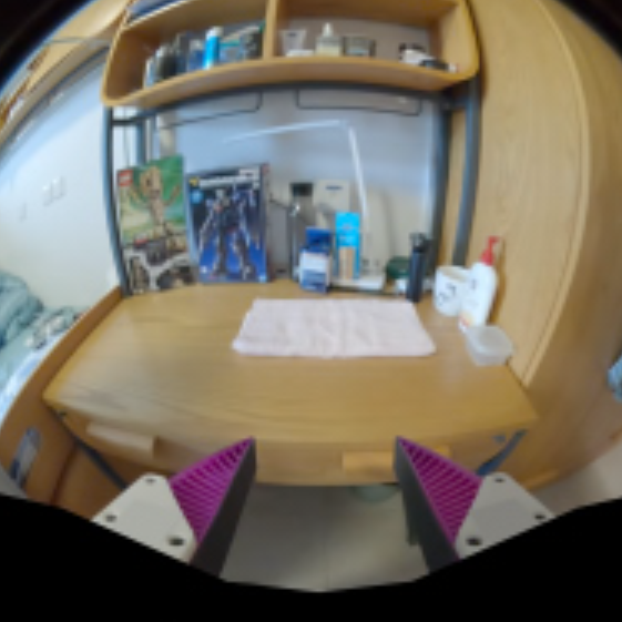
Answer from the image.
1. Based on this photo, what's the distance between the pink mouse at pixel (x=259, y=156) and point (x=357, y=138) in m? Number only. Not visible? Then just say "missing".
missing
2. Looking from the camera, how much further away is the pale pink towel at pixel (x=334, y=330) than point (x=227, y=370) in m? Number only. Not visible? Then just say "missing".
0.088
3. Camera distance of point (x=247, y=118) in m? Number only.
0.687
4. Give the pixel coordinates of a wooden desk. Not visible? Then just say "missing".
(x=181, y=384)
